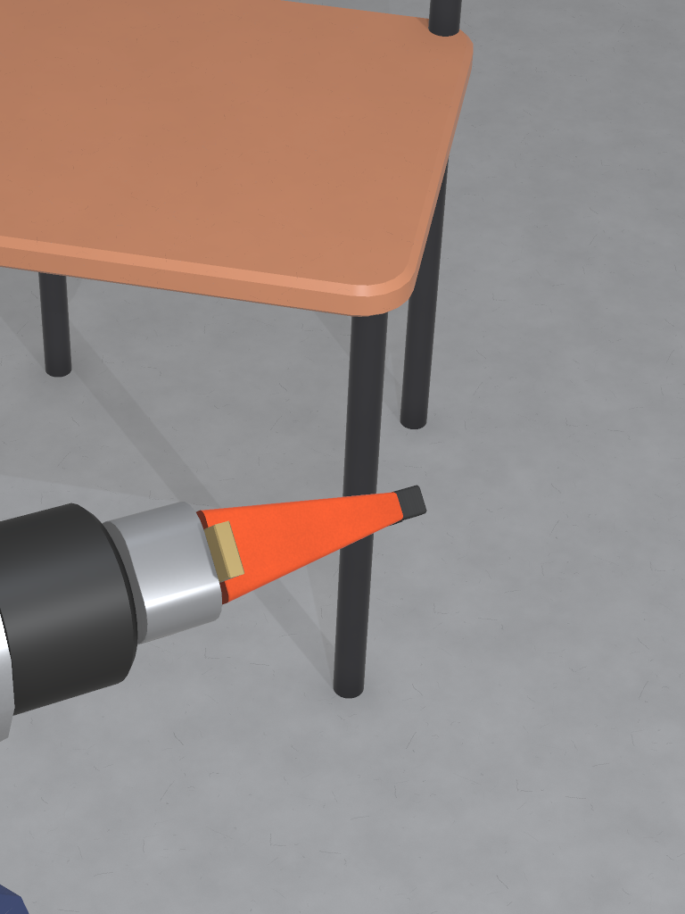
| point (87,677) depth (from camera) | 2 feet. |
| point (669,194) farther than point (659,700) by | 2 feet. |
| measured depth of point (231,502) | 7 feet. |
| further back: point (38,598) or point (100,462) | Point (100,462). |
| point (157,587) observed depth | 2 feet. |
